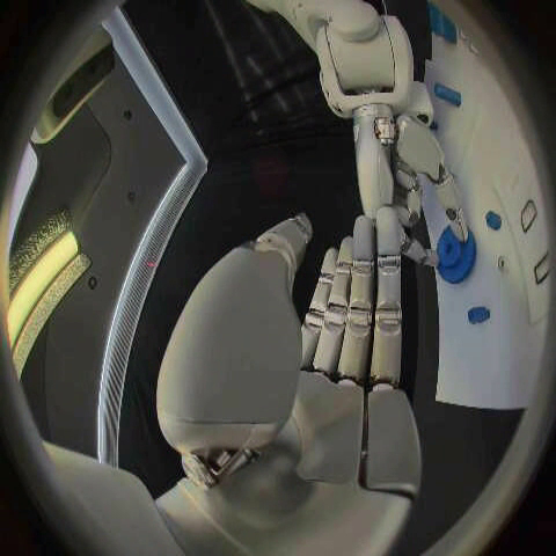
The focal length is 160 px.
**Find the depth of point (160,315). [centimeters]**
around 80.9 centimeters

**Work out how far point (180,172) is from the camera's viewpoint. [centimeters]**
around 113.7 centimeters

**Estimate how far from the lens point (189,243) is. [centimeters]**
around 97.9 centimeters

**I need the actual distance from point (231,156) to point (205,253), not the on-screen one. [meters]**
around 0.943 meters

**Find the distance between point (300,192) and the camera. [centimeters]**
around 86.9 centimeters

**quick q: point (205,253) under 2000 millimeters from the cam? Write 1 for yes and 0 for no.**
1

